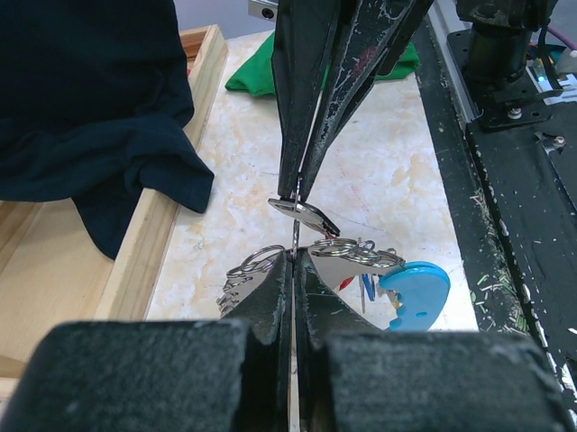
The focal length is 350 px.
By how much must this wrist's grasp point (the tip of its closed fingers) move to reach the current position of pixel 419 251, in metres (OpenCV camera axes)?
(0.117, 0.014, 0.180)

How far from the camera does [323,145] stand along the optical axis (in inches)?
5.33

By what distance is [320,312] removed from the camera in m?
0.087

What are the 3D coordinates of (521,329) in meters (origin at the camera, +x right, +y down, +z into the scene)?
(0.185, 0.092, 0.283)

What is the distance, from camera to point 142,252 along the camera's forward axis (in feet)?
1.168

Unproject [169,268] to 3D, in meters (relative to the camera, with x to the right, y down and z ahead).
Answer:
(-0.135, 0.057, 0.383)

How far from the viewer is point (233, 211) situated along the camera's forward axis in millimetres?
408

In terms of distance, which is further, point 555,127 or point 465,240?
point 555,127

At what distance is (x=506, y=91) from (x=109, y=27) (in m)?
0.443

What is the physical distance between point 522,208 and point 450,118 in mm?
159

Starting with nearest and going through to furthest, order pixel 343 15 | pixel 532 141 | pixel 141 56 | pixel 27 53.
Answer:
pixel 343 15
pixel 27 53
pixel 532 141
pixel 141 56

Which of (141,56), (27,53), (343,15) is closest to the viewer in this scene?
(343,15)

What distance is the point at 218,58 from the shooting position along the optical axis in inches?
22.79

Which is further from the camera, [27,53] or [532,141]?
[532,141]

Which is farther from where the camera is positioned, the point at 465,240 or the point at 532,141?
the point at 532,141

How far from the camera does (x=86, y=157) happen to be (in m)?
0.377

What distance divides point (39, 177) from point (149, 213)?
0.125 metres

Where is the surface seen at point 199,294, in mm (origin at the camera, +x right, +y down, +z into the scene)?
(-94, 79, 356)

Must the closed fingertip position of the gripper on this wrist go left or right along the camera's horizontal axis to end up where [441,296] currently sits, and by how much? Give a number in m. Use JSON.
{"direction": "right", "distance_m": 0.074}

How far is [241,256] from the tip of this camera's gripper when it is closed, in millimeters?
230

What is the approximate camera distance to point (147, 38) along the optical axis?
40.5cm

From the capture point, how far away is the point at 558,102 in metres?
0.382

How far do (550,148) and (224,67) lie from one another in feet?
1.588

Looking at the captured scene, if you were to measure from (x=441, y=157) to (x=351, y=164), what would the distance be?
10.3 cm

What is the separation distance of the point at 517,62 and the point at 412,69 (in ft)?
0.404

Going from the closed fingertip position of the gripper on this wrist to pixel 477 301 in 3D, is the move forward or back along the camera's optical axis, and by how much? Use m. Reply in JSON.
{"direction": "forward", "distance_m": 0.155}

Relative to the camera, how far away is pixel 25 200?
0.368m
